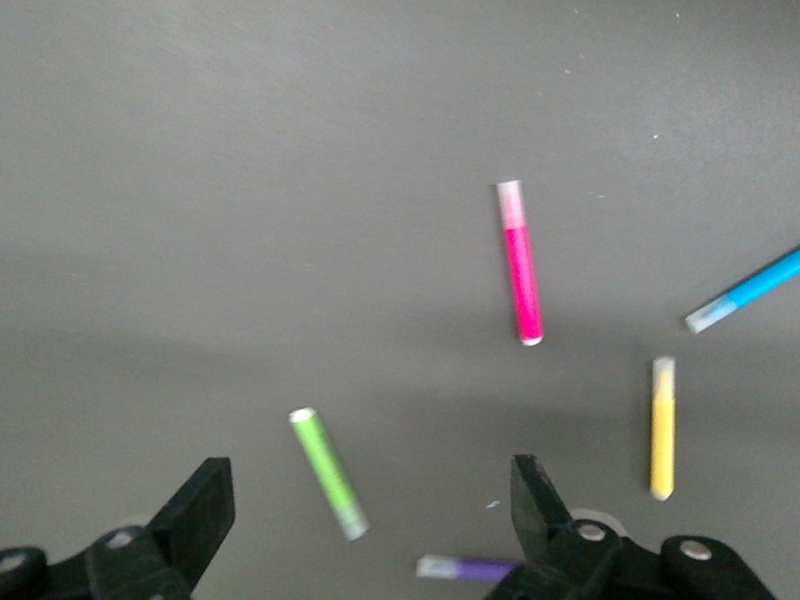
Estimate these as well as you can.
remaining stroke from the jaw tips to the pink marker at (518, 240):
0.224 metres
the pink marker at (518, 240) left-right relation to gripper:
right
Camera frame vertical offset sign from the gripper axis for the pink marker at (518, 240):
up
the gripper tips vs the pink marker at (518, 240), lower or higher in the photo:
lower
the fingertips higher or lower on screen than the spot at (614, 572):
higher
